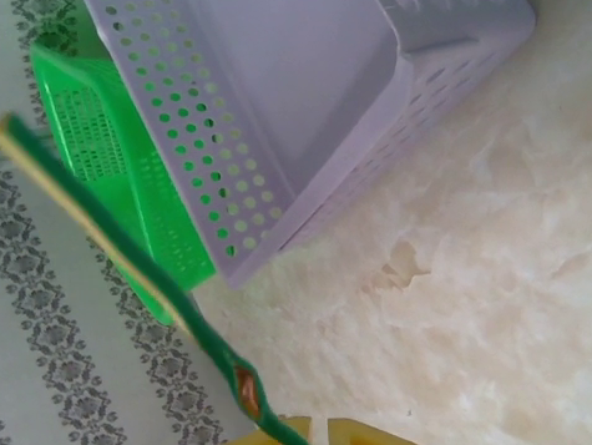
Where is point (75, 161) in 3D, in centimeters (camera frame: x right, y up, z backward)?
(-32.2, 8.9, -73.7)

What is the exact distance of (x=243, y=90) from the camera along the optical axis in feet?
1.331

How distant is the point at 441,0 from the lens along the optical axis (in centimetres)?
16.5

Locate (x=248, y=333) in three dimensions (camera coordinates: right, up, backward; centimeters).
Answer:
(-5.9, -14.0, -61.2)

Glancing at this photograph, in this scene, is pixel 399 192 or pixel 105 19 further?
pixel 105 19

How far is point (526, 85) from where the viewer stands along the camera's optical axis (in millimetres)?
203

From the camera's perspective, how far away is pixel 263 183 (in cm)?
39.1

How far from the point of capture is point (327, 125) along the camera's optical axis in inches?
12.86

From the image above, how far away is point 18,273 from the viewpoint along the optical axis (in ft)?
2.493

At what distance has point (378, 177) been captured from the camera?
30.3cm

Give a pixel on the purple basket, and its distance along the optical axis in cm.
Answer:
(293, 89), 34.7 cm

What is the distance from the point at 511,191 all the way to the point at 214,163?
0.230 m

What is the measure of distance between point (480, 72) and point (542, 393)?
16.5 cm

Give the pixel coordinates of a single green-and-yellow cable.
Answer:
[156,273]

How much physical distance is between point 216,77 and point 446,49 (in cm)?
28.8

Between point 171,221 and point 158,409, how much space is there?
424 mm

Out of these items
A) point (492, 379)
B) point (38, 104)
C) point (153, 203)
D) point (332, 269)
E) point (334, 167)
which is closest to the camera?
point (334, 167)

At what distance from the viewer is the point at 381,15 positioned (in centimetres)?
25.7
